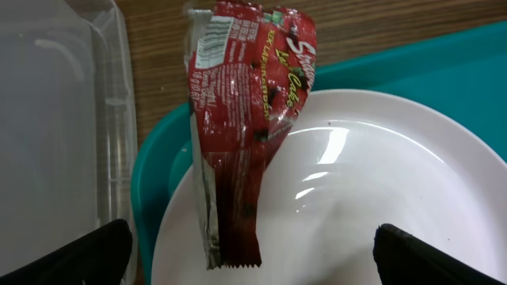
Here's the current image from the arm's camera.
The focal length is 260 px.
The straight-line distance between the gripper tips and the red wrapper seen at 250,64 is 74 mm.
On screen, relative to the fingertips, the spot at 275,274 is lower.
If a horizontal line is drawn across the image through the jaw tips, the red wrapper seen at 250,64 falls above it.
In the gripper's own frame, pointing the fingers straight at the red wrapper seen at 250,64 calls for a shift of 1 mm to the left and 53 mm up.
